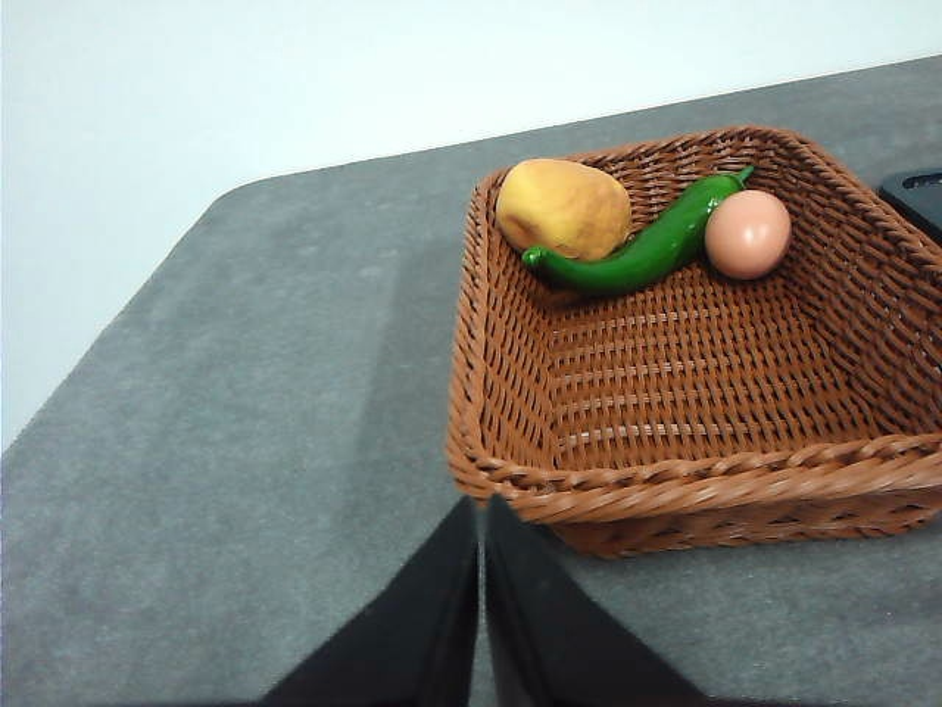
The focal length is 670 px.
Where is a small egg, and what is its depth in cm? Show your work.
Pixel: (751, 227)
Edges: (747, 190), (747, 279)
Apparent size = 279 − 190 = 89 px
Physical size ≈ 4.9 cm
Depth = focal length × physical size ÷ apparent size = 670 × 4.9 ÷ 89 = 36.9 cm
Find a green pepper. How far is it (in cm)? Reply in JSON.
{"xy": [668, 243], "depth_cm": 37.1}
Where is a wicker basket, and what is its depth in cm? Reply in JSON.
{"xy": [701, 408], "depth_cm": 29.3}
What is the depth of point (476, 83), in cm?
68.0
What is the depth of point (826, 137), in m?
0.546
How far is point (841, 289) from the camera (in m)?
0.309
